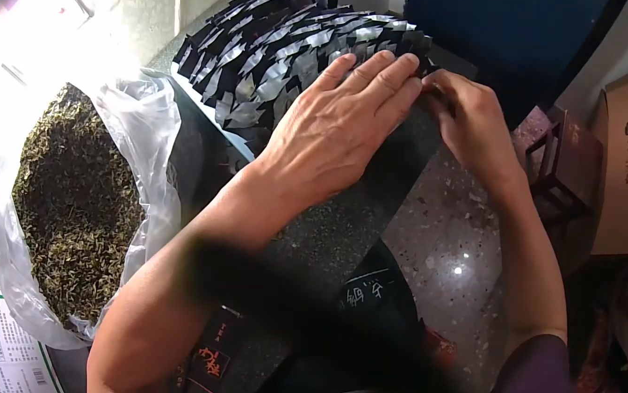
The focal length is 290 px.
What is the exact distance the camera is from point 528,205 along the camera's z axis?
0.228 metres

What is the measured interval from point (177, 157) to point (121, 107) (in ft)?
0.311

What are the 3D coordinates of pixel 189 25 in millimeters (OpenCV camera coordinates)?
(-290, -410, 546)

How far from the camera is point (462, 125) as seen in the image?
23.2 centimetres

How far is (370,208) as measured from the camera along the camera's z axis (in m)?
0.360

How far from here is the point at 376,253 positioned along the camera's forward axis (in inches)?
18.92

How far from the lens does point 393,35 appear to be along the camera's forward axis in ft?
0.893

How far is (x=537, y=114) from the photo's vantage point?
112.0 cm

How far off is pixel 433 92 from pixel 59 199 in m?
0.511

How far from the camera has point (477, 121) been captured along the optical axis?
0.721ft

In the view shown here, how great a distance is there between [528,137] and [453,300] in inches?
35.28

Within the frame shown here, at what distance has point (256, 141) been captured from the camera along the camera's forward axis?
0.863 ft

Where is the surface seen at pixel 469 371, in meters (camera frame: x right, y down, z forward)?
(0.621, 0.679, 0.851)

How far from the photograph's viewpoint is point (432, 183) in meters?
1.080

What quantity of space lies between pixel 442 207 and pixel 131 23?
1.170 m

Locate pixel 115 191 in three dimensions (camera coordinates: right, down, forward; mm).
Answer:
(-267, -9, 320)

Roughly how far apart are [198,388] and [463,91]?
467mm

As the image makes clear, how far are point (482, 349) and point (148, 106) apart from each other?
49.33 inches
